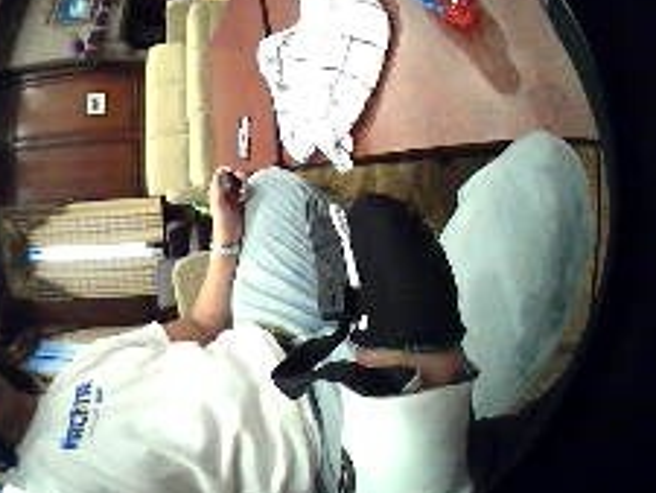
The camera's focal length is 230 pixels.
**Which is nearer in depth, the spot at column 188, row 322 or the spot at column 27, row 205? Reply in plain English.**
The spot at column 188, row 322 sits closer.

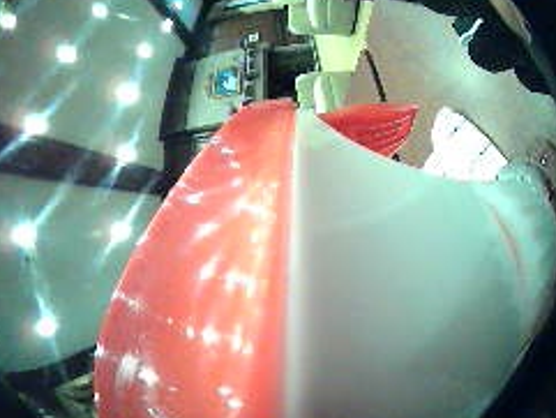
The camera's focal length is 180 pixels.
**Which is nearer in depth, the spot at column 301, row 86 or the spot at column 206, row 135? Reply in plain English.**
The spot at column 301, row 86 sits closer.

